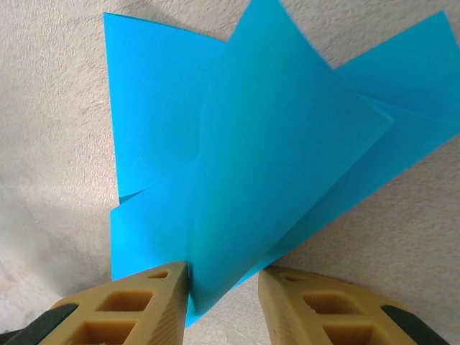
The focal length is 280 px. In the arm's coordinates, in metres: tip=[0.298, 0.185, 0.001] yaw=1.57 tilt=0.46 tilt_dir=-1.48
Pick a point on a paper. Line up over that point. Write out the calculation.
Paper: pixel (248, 143)
Spot straight below the gripper: (230, 272)
Error right in the picture ≈ 0.008 m
Error up in the picture ≈ 0.051 m
Picture right, in the arm's axes = (cos(yaw), sin(yaw)) = (cos(1.57), sin(1.57)) = (0.001, 1.000)
Picture up, in the arm's axes = (-sin(yaw), cos(yaw)) = (-1.000, 0.001)
Move = error right × picture right + error up × picture up = 0.008 × (0.001, 1.000) + 0.051 × (-1.000, 0.001) = (-0.051, 0.008) m
Target = tip + move = (0.298, 0.185) + (-0.051, 0.008) = (0.247, 0.193) m
Distance to move = √((-0.051)² + 0.008²) = 0.052 m
Lined up already (within 0.02 m)? 0.052 ≥ 0.02, so no
